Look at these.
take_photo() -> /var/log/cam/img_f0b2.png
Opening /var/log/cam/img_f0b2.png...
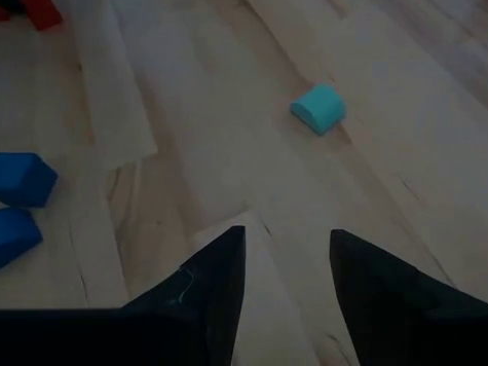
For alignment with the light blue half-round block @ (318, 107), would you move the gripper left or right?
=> right
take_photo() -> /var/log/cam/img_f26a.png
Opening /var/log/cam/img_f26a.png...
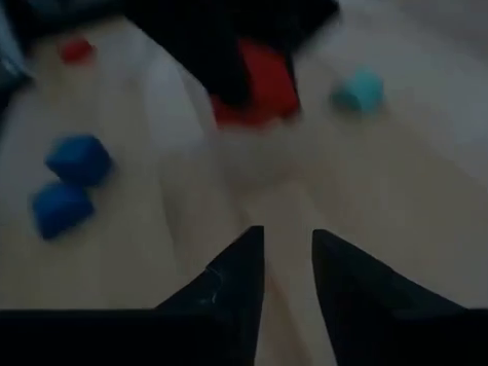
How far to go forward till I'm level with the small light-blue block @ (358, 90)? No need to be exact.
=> 18 centimetres
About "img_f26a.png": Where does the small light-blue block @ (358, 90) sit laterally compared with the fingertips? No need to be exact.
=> right: 7 centimetres
